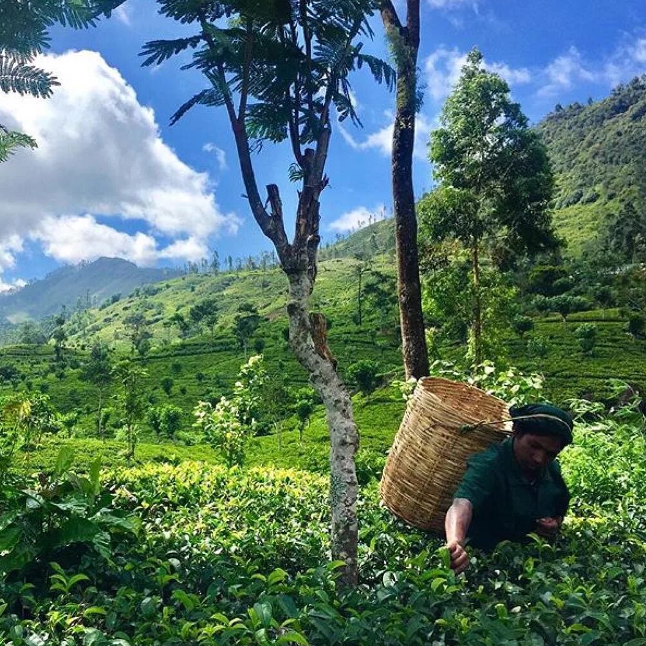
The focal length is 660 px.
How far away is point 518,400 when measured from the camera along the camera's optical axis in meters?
4.75

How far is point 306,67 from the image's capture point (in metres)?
3.61

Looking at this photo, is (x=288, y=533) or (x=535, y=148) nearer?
(x=288, y=533)

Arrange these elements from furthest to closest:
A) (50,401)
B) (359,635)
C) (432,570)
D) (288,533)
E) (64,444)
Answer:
(50,401) → (64,444) → (288,533) → (432,570) → (359,635)

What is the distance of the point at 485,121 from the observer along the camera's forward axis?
1151 cm

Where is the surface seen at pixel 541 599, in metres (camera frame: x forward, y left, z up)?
(2.10, -0.69, -0.88)

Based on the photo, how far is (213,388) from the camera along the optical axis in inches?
1236

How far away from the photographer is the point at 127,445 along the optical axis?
14057 mm

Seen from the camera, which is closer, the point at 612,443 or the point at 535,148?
the point at 612,443

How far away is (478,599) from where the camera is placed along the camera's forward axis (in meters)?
2.17

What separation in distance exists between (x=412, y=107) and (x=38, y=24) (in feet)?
11.3

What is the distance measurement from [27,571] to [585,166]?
72.4m

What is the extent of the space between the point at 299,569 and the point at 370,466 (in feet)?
11.7

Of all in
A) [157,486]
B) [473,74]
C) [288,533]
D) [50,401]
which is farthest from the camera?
[50,401]

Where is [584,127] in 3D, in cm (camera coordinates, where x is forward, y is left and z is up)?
(7361, -2912, 2174)

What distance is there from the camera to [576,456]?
4.99 meters

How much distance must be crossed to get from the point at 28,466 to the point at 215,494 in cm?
346

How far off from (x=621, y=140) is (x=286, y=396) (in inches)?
1952

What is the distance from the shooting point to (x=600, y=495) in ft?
14.3

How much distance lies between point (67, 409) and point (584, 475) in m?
19.9

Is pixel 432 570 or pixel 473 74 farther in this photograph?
pixel 473 74

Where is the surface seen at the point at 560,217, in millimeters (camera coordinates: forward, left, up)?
(63478, -22750, 10153)

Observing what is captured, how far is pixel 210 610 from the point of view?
2.04 metres
